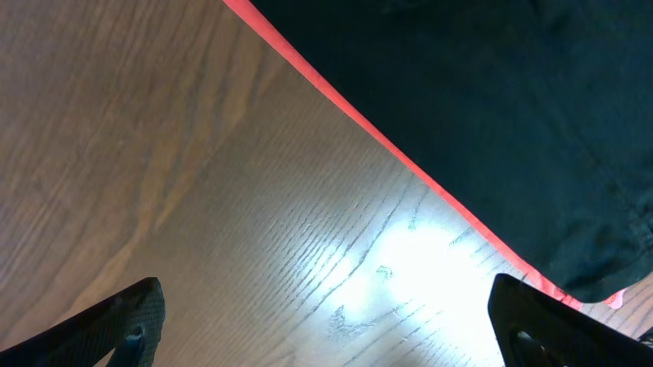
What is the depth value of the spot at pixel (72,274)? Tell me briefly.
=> That's 30.7 cm.
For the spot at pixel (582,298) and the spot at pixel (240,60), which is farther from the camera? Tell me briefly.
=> The spot at pixel (582,298) is further.
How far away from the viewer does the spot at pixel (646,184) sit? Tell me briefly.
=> Around 28.6 cm.
